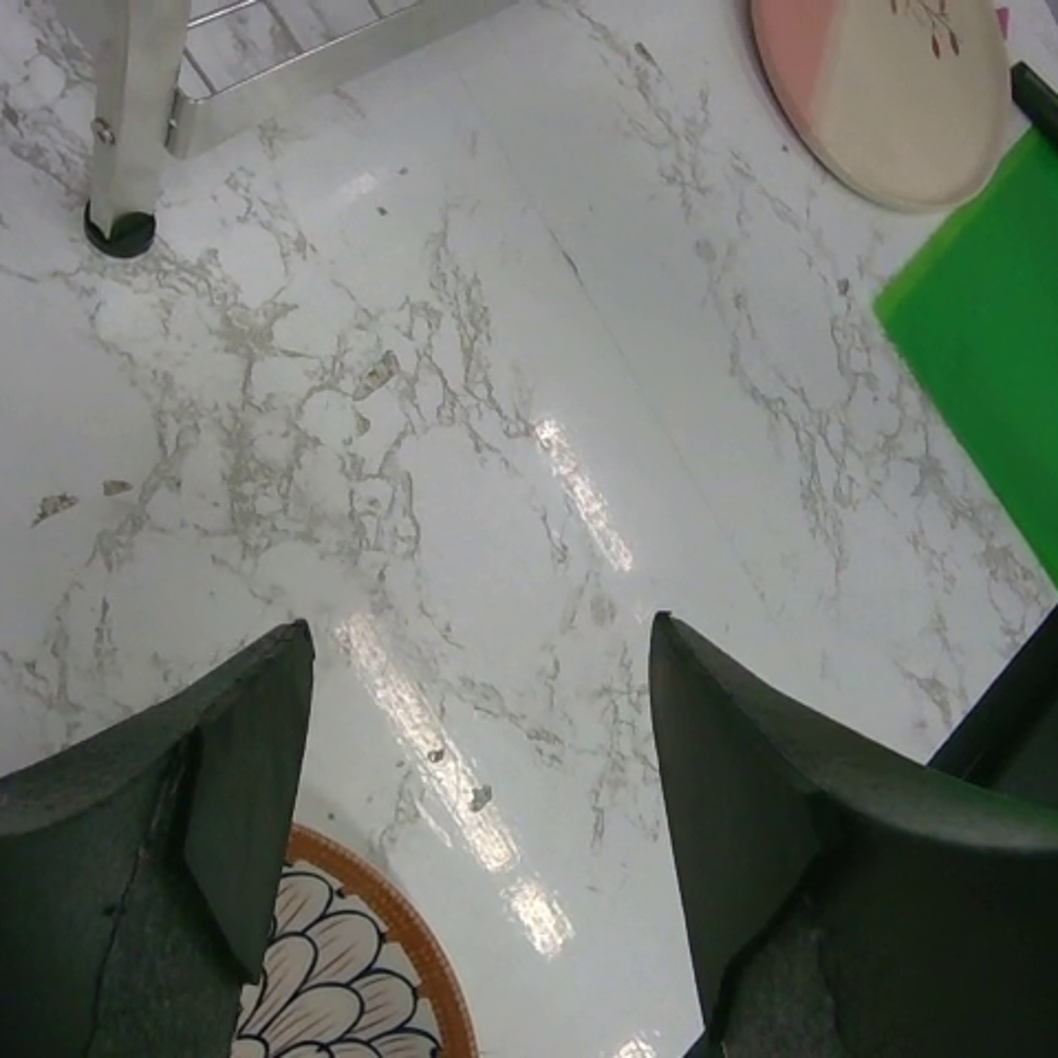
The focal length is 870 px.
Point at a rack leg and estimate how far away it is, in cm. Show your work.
Location: (137, 65)
Edges: (94, 120), (168, 131)
Span in pixels = √((168 − 94)² + (131 − 120)²) = 75 px
Actual span ≈ 2.0 cm
Depth = focal length × actual span / span in pixels = 870 × 2.0 / 75 = 23.2 cm
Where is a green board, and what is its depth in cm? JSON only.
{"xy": [1034, 314], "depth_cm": 54.5}
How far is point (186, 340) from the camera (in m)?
0.310
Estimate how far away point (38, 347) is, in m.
0.288
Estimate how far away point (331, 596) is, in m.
0.317
